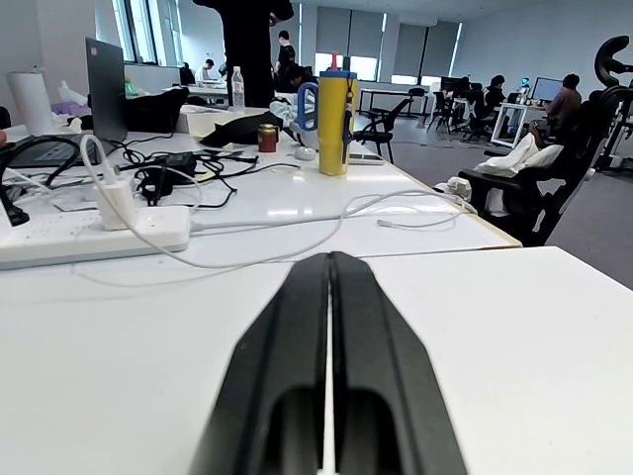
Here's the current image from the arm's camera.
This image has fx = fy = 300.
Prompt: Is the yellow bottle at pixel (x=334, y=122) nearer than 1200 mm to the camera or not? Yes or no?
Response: Yes

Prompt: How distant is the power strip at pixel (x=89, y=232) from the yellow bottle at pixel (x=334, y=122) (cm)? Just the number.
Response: 48.5

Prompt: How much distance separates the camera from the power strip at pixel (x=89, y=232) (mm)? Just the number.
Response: 341

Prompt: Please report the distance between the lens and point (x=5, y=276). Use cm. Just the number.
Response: 30.2

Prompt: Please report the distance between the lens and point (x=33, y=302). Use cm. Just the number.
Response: 27.0

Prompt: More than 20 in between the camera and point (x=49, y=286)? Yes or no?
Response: No

